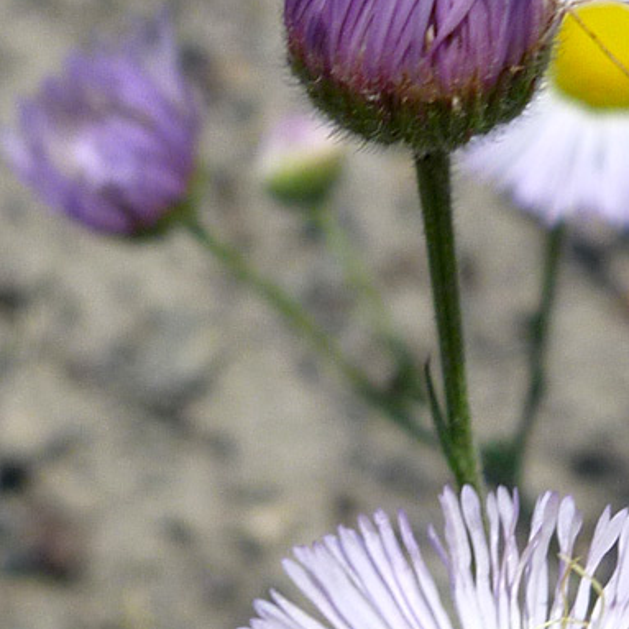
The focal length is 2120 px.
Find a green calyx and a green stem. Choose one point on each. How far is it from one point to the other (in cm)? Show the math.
Green calyx: pixel (424, 107), depth ≈ 10.0 cm
Green stem: pixel (449, 316), depth ≈ 10.9 cm
Difference in the image plane ≈ 0.9 cm
Depth difference = 10.9 - 10.0 = 0.9 cm
Distance = √(difference in the image plane² + depth difference²) = √(0.9² + 0.9²) = 1.3 cm
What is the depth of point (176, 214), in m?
0.16
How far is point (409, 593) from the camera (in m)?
0.12
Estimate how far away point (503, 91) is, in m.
0.10
